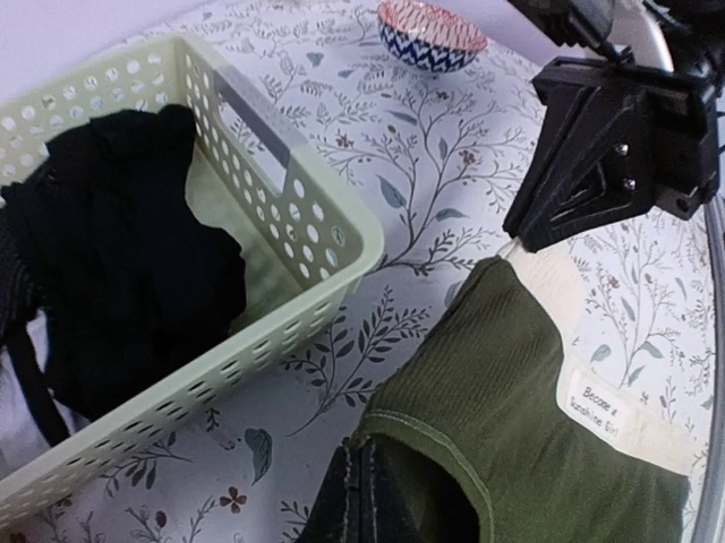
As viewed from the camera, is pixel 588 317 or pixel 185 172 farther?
pixel 588 317

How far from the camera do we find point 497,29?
0.499 metres

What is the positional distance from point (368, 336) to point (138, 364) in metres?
0.124

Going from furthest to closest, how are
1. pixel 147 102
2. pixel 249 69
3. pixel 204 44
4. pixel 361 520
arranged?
pixel 249 69 > pixel 147 102 > pixel 204 44 > pixel 361 520

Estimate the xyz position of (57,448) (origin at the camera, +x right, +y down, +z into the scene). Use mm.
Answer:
(-91, 55, 82)

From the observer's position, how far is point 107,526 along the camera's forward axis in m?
0.131

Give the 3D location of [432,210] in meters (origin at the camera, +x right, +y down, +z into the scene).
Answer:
(0.052, -0.040, 0.270)

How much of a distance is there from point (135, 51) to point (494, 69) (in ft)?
1.320

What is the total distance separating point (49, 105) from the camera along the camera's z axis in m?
0.169

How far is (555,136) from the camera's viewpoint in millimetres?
153

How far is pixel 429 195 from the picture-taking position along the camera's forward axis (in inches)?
10.95

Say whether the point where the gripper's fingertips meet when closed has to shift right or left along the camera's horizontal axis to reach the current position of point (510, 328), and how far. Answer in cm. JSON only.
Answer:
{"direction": "right", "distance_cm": 5.9}

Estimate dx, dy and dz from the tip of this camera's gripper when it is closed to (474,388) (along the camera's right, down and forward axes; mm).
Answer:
(38, -11, 26)

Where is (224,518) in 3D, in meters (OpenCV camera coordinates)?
(-0.064, 0.120, 0.149)

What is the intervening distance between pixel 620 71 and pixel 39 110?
0.320 meters

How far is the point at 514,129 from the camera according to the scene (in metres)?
0.354

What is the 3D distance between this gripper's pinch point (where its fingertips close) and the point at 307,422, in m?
0.096

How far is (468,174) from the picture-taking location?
30.0 centimetres

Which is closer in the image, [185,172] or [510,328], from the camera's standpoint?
[510,328]

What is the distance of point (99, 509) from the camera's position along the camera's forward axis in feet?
0.440

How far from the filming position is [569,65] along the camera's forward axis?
0.166 m

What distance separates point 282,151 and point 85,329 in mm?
115

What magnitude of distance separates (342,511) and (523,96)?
1.516 ft

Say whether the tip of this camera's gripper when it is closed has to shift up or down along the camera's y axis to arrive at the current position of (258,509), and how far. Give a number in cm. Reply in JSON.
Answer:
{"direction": "down", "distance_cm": 6.4}

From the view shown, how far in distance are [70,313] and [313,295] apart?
110 millimetres

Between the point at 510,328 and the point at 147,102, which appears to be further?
the point at 147,102

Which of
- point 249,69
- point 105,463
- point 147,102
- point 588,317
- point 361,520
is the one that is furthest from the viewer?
point 249,69
